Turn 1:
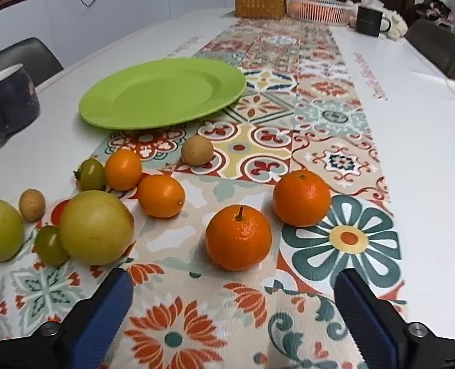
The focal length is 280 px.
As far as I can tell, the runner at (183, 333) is fourteen centimetres from the camera.
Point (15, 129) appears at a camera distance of thirty-two centimetres.
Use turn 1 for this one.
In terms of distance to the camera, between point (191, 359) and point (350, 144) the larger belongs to point (350, 144).
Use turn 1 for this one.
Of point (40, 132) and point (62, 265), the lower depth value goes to point (62, 265).
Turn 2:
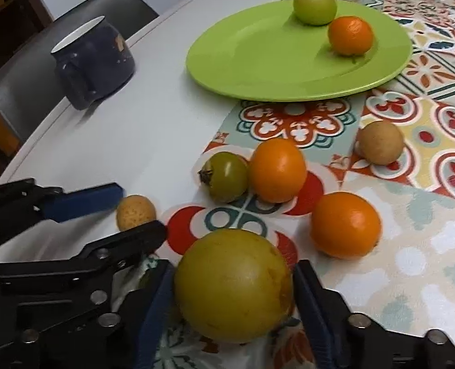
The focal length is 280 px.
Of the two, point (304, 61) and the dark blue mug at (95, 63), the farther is the dark blue mug at (95, 63).
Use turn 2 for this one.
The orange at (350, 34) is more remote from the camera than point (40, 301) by eleven centimetres.
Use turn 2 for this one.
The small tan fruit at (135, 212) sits sixteen centimetres from the camera.
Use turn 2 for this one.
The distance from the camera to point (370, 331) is seven centimetres.
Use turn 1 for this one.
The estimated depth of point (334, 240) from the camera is nineteen centimetres.
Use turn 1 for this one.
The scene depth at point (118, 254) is sixteen centimetres.
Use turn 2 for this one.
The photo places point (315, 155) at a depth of seventeen centimetres.
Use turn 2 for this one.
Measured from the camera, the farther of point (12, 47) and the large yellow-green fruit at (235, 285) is point (12, 47).
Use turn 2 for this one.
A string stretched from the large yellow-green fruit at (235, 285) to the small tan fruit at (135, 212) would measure nine centimetres.
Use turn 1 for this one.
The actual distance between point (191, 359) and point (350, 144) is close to twenty-five centimetres.
